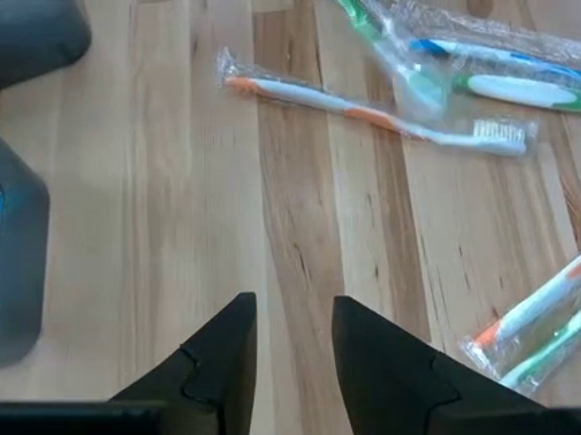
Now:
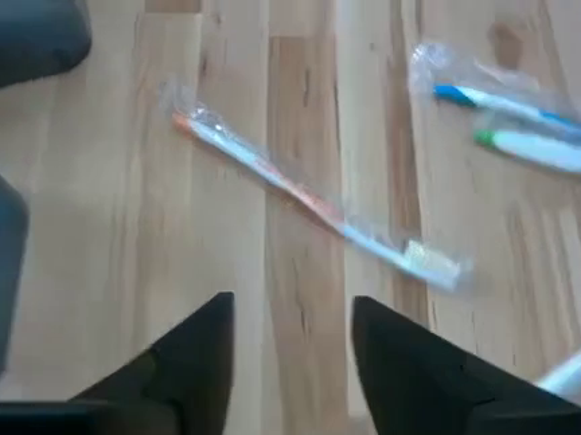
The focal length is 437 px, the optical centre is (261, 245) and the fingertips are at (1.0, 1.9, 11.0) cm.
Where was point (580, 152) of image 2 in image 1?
[550, 87]
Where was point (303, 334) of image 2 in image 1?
[303, 277]
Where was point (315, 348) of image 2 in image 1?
[315, 288]
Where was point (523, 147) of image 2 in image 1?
[497, 87]
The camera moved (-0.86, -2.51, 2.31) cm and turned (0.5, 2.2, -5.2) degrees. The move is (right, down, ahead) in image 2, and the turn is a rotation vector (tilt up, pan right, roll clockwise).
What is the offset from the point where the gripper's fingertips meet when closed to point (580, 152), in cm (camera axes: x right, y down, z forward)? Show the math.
In image 1: (550, 87)
Lens distortion: small
Corrected for the turn = (550, 87) rotated by (-0.5, -2.2, 5.2) degrees = (538, 120)
Parallax in x = 538 - 580 = -42 px
Pixels from centre = 538 - 261 = 277 px
Depth = (focal length * move right - pixels from centre * move ahead) / parallax = (437 * (-0.86) - 277 * 2.31) / (-42) = (-375.82 - 639.87) / (-42) = -1015.69 / (-42) = 24.2 cm
Right of the camera: about 17.9 cm
Down from the camera: about -5.3 cm
From the fingertips = (right, down, depth) - fingertips = (17.9, -5.3, 24.2) - (1.0, 1.9, 11.0) = (16.9, -7.2, 13.2) cm
If I closed now, would that point be between the fingertips? no
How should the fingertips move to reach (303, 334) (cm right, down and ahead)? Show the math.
In image 1: (303, 277)
Lens distortion: small
Corrected for the turn = (303, 277) rotated by (-0.5, -2.2, 5.2) degrees = (283, 284)
Parallax in y = 284 - 334 = -50 px
Pixels from centre = 284 - 245 = 39 px
Depth = (focal length * move down - pixels from centre * move ahead) / parallax = (437 * (-2.51) - 39 * 2.31) / (-50) = (-1096.87 - 90.09) / (-50) = -1186.96 / (-50) = 23.7 cm
Right of the camera = (x - centre x) * depth / focal length = (303 - 261) * 23.7 / 437 = 2.3 cm
Down from the camera = (y - centre y) * depth / focal length = (334 - 245) * 23.7 / 437 = 4.8 cm
From the fingertips = (right, down, depth) - fingertips = (2.3, 4.8, 23.7) - (1.0, 1.9, 11.0) = (1.3, 2.9, 12.7) cm
If I closed now, would that point be between the fingertips? no
